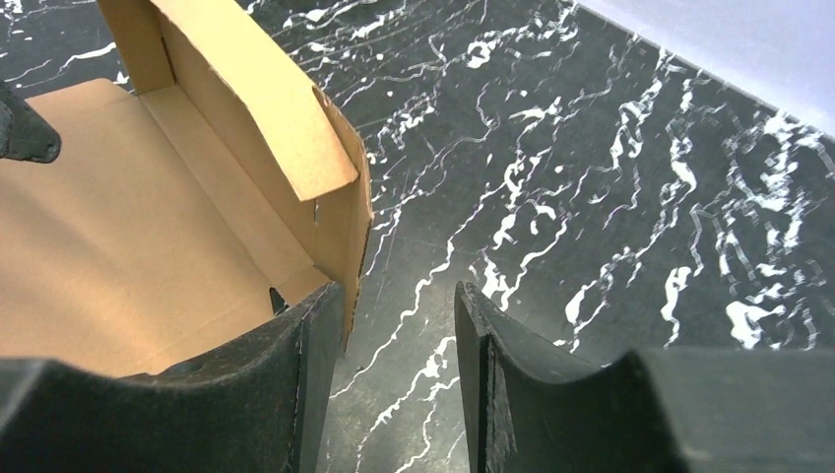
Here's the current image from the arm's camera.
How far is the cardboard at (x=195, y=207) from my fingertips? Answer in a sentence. Right now, the cardboard at (x=195, y=207) is 19.2 cm from the gripper tips.
